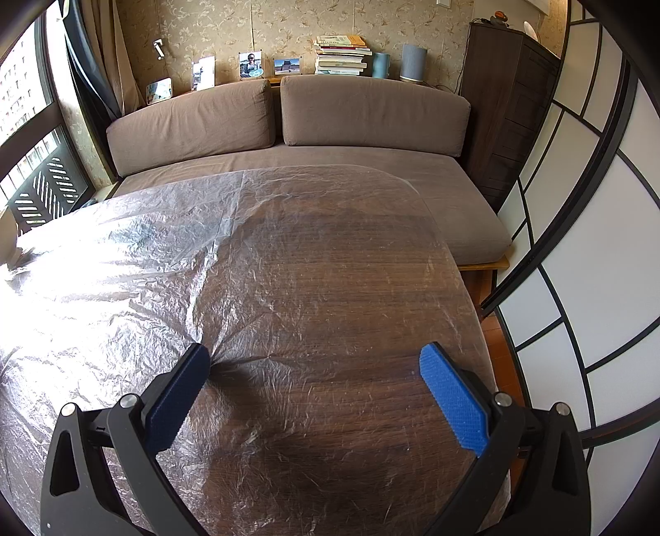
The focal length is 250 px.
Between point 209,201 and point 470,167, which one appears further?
point 470,167

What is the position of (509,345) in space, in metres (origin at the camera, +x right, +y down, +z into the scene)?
(0.783, 0.274, 0.808)

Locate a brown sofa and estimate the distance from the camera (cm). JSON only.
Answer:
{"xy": [330, 124], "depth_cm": 96.0}

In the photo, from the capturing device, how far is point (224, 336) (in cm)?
11.4

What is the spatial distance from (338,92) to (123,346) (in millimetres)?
1118

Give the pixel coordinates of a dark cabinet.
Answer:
(507, 107)

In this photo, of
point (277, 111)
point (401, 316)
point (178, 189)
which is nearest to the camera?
point (401, 316)

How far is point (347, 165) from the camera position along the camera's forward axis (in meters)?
0.20

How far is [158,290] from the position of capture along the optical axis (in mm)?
128

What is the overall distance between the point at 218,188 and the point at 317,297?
12.6 centimetres

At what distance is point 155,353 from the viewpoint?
10.7 cm

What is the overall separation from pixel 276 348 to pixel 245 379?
0.78 inches

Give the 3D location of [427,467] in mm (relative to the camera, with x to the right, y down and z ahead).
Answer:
(46, 79, 78)

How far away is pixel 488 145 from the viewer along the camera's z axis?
0.91 metres

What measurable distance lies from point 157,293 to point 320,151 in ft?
3.45

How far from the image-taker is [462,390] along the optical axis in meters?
0.07

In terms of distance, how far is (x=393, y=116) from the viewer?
3.040ft

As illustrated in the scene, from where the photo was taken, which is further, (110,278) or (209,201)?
(209,201)

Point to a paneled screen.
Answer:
(586,248)

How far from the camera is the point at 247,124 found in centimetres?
93.9
